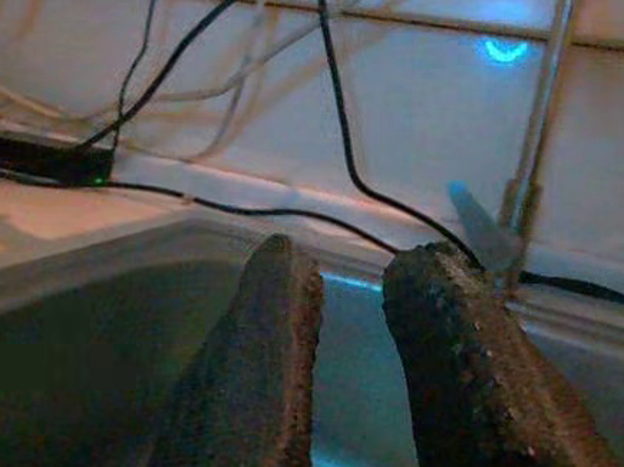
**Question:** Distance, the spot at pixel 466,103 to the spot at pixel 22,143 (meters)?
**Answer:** 0.428

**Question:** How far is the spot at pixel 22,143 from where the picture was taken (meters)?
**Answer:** 0.569

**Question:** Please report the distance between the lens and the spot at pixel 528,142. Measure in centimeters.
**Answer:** 41.9

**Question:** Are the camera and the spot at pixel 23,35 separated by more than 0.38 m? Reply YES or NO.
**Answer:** YES

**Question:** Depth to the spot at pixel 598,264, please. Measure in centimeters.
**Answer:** 46.2

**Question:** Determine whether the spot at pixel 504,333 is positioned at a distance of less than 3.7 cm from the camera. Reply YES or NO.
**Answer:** NO

